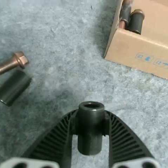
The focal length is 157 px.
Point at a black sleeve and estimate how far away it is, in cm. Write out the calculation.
Location: (89, 127)
Edge pixels: (91, 101), (91, 155)
Size in the image = 155 − 101 = 54 px
True size ≈ 4.0 cm
Distance from the camera = focal length × true size ÷ size in the image = 157 × 4.0 ÷ 54 = 11.6 cm
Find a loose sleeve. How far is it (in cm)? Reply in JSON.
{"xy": [12, 86], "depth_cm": 15.3}
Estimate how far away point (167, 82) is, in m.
0.212
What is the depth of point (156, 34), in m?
0.243
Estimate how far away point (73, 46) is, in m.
0.202
